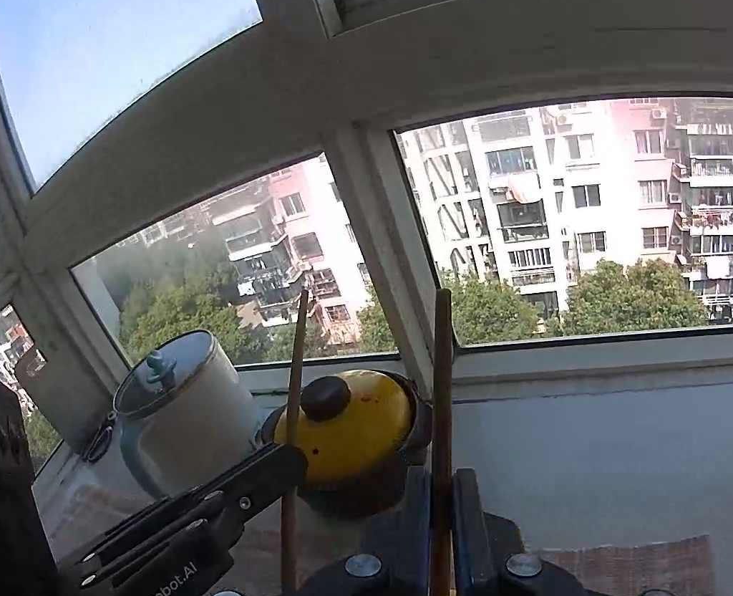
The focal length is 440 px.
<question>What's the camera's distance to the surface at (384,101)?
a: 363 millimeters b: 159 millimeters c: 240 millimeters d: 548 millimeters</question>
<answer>a</answer>
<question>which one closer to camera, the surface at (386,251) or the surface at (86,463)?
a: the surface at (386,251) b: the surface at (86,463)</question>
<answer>a</answer>
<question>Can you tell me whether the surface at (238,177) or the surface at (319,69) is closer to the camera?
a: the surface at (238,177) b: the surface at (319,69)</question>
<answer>b</answer>
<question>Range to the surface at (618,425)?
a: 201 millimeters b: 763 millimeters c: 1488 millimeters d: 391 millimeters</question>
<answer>d</answer>
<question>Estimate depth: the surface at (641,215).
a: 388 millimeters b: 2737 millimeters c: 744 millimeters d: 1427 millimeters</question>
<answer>a</answer>
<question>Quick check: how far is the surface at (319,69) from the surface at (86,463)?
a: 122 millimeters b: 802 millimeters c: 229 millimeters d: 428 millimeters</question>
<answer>b</answer>
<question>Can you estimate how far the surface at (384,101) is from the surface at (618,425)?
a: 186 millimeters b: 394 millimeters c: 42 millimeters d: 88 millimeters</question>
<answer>b</answer>
